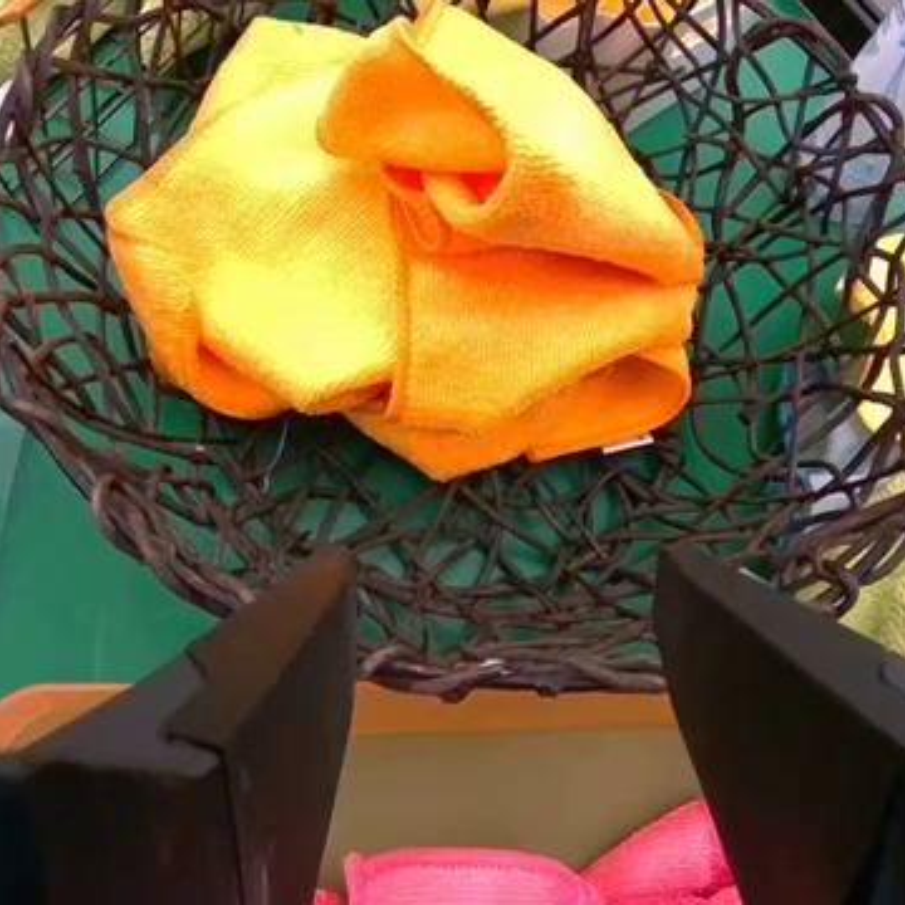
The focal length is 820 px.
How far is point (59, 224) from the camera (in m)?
0.29
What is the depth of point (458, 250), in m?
0.26
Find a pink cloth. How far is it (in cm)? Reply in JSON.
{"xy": [664, 866], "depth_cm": 26.9}
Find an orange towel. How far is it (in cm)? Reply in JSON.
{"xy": [413, 260], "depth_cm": 25.9}
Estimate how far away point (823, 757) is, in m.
0.07
